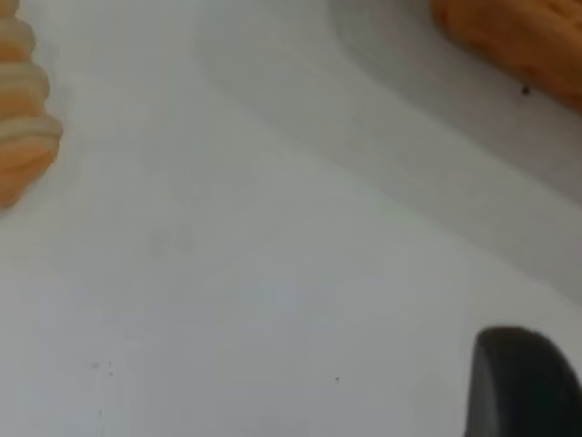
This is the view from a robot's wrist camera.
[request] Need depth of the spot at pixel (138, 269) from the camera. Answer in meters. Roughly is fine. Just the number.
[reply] 0.43
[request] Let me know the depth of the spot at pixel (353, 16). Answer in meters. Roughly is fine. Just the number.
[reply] 0.49
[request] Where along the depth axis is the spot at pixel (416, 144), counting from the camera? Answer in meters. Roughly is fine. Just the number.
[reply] 0.48
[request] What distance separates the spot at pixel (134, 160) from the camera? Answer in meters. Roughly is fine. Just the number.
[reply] 0.44
